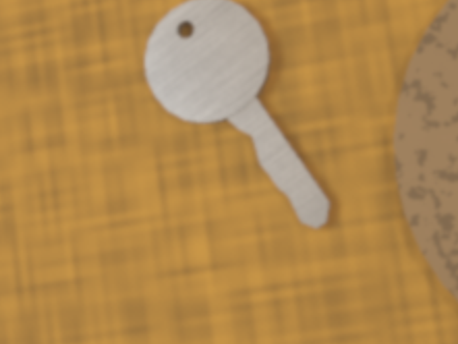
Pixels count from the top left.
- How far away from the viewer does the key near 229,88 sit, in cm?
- 20.2 centimetres
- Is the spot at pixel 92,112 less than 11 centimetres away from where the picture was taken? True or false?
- false
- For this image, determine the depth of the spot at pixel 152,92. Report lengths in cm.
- 21.0 centimetres
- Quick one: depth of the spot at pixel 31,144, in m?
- 0.216 metres
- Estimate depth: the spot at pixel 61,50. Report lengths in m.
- 0.216 metres
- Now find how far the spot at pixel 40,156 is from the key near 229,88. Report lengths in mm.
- 47 millimetres
